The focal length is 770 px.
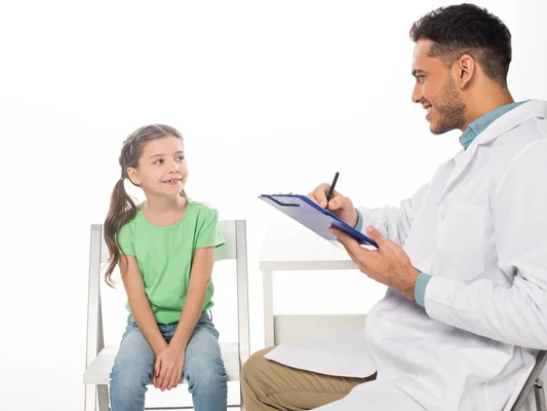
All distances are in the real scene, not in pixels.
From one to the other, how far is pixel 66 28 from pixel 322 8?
118 centimetres

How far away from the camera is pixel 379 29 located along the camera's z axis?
3562mm

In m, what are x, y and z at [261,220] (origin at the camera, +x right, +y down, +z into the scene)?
(-0.06, 0.07, 3.69)

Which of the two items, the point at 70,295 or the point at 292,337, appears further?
the point at 70,295

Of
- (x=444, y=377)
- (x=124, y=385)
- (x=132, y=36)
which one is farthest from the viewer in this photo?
(x=132, y=36)

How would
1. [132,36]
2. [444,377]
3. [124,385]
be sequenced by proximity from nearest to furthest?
[444,377] → [124,385] → [132,36]

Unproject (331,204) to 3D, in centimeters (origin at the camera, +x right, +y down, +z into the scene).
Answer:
(15, 0, 202)

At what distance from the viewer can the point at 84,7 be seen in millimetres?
3509

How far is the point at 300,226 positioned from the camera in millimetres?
2478

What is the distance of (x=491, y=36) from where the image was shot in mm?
1638

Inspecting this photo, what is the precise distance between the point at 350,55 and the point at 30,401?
2.07 m

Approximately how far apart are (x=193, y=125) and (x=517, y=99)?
1480 mm

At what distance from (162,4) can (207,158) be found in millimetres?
733

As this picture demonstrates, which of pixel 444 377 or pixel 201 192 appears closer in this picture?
pixel 444 377

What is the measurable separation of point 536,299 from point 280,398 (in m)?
0.75

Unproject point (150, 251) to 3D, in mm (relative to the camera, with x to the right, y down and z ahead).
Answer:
(-375, 139, 2338)

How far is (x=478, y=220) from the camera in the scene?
1.53 meters

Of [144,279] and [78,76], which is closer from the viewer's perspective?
[144,279]

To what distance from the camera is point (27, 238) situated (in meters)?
3.64

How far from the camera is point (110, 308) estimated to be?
3.60 meters

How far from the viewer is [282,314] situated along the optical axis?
2.28m

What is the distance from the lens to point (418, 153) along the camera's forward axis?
3.62 metres

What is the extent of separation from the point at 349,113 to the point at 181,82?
0.80 meters
